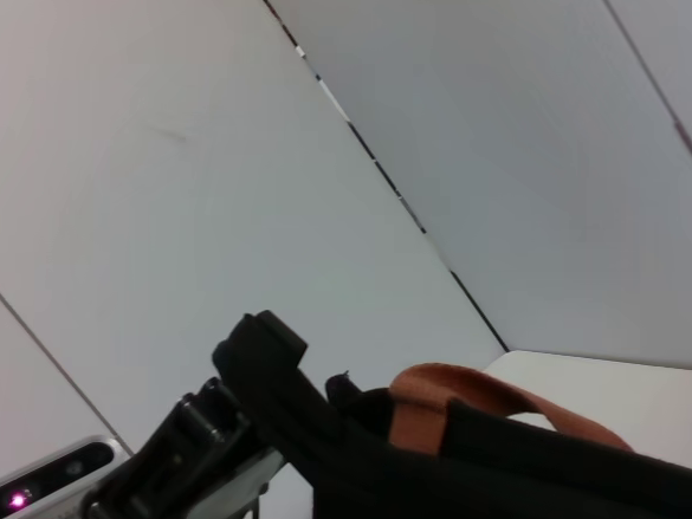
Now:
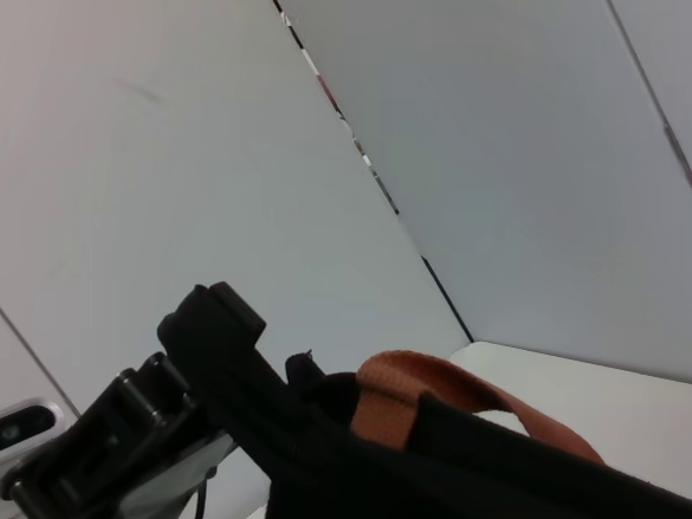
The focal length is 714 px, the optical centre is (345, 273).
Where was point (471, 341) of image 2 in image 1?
[506, 350]
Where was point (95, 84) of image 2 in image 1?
[123, 129]
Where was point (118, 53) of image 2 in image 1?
[144, 98]
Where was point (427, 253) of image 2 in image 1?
[456, 267]
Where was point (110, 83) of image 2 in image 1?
[138, 126]
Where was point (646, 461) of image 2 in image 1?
[687, 454]
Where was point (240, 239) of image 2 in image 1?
[271, 266]
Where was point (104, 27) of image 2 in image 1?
[129, 75]
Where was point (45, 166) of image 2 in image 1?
[82, 210]
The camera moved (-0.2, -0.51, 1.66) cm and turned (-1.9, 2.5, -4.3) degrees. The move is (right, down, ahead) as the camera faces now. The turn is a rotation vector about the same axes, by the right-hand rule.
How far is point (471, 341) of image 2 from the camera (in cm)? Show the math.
Match in image 1: (506, 350)
Lens distortion: small
With the camera's turn undone = (506, 350) rotated by (1.9, -2.5, 4.3) degrees = (468, 336)
Shift in y = 336 − 341 = -5 px, too small to triangulate
Depth by eye ≈ 84.8 cm
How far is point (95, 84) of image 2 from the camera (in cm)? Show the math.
Match in image 1: (123, 129)
Lens distortion: small
With the camera's turn undone = (123, 129) rotated by (1.9, -2.5, 4.3) degrees = (99, 84)
Shift in x = 99 − 95 = 4 px, too small to triangulate
Depth by eye ≈ 68.9 cm
